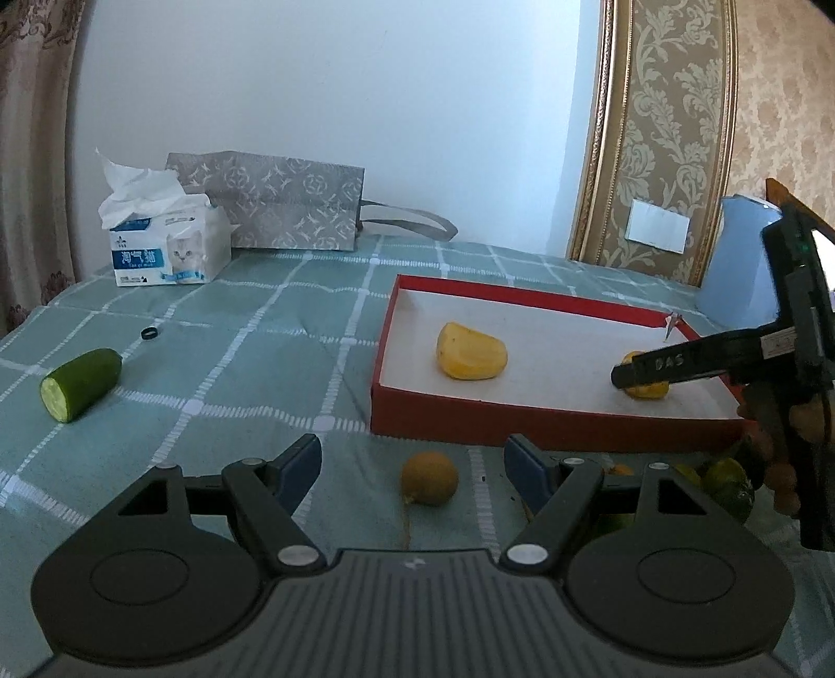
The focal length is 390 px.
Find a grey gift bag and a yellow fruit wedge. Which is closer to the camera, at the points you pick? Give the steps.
Grey gift bag: at (282, 203), depth ~ 48.3 cm
Yellow fruit wedge: at (468, 354), depth ~ 27.4 cm
Comparison: 27.4 < 48.3
Closer to the camera: yellow fruit wedge
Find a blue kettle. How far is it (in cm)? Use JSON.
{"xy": [737, 298], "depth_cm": 48.1}
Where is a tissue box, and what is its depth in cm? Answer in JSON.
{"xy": [187, 245], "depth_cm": 35.8}
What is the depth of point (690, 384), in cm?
31.1
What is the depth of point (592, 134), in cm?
62.1
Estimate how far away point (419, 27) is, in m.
0.595
